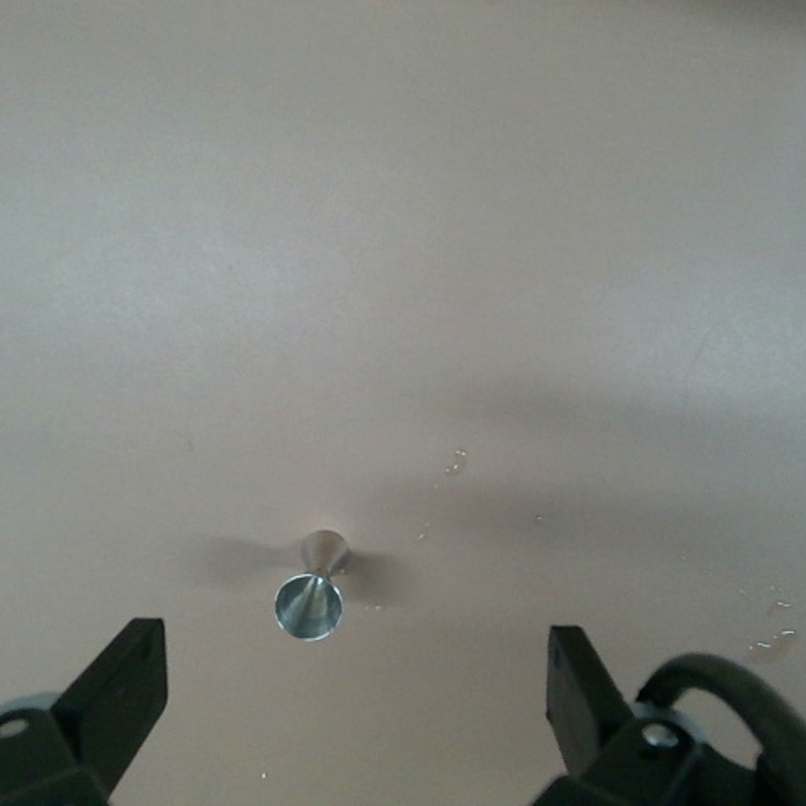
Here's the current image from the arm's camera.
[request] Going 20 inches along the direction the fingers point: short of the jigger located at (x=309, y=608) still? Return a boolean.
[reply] False
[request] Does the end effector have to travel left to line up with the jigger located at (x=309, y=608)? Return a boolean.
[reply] True
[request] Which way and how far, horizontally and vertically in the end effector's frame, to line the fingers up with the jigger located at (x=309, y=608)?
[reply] Left by 2.1 inches / down by 4.1 inches
